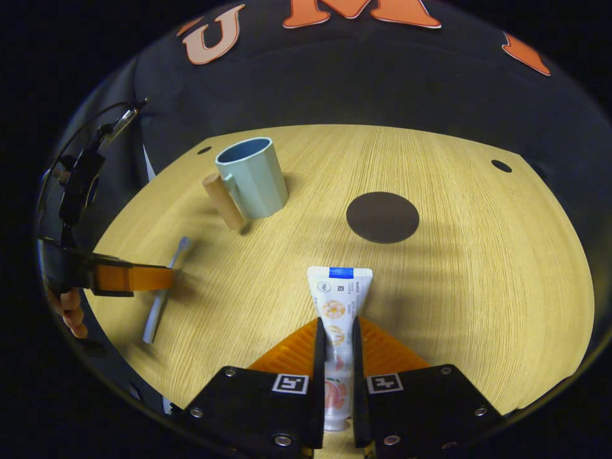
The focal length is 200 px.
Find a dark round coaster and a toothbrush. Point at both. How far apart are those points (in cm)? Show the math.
Dark round coaster: pixel (382, 215), depth: about 25.5 cm
Toothbrush: pixel (184, 243), depth: about 25.8 cm
Offset in the image plane: about 30.0 cm
Depth offset = 25.8 - 25.5 = 0.3 cm
Total distance = sqrt(offset in the image plane^2 + depth offset^2) = sqrt(30.0^2 + 0.3^2) = 30.0 cm
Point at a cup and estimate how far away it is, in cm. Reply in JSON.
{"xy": [247, 185], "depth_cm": 22.8}
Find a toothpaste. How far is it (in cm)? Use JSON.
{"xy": [340, 284], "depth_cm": 14.2}
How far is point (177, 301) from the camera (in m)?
0.19
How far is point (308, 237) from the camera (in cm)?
24.5
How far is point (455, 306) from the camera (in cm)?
16.9
